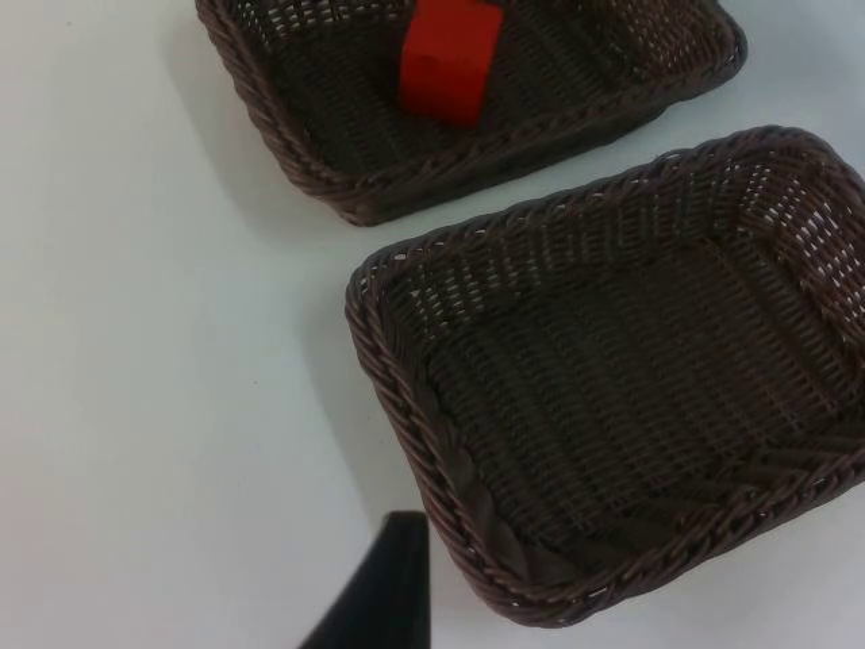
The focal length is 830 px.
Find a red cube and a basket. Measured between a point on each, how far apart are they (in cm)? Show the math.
Red cube: pixel (449, 47), depth: about 46.8 cm
Basket: pixel (614, 365), depth: about 44.8 cm
Difference across the image: about 19.9 cm
Depth difference = 46.8 - 44.8 = 2.0 cm
Straight-line distance = sqrt(difference across the image^2 + depth difference^2) = sqrt(19.9^2 + 2.0^2) = 20.0 cm
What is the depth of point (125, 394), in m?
0.425
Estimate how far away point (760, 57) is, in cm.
59.2
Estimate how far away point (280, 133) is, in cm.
42.5
